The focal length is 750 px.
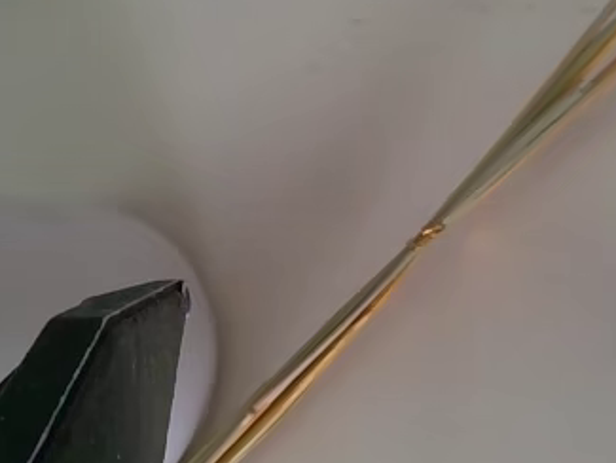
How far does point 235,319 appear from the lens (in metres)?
0.189

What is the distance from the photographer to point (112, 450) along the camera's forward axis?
0.075 metres

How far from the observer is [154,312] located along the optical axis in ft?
0.304

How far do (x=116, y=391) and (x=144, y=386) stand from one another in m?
0.011

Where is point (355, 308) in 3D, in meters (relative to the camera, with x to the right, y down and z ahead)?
(0.011, 0.018, 0.171)

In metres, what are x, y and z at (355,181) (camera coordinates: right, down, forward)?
(0.012, -0.012, 0.183)

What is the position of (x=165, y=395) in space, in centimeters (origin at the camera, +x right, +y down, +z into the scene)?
(-1.8, 2.1, 9.7)

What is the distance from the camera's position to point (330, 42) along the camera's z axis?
194 mm

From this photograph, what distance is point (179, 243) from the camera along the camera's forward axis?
0.205 meters

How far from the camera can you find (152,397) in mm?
91

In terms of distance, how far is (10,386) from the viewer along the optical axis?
6.9 cm

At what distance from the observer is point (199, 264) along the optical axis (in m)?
0.199

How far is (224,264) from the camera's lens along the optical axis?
0.196 metres
